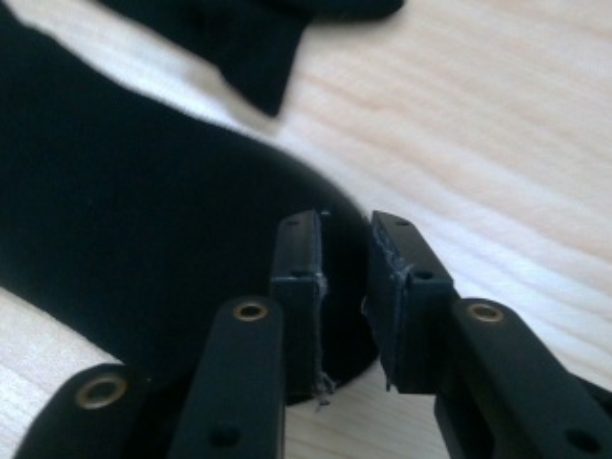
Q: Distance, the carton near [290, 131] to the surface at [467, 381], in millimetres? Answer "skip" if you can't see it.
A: skip
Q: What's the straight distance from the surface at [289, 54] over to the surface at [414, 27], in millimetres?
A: 57
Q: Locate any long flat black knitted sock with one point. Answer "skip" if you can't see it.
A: [88, 220]
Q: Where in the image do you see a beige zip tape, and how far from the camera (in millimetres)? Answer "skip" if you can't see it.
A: skip
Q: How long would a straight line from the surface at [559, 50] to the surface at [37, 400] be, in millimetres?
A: 237
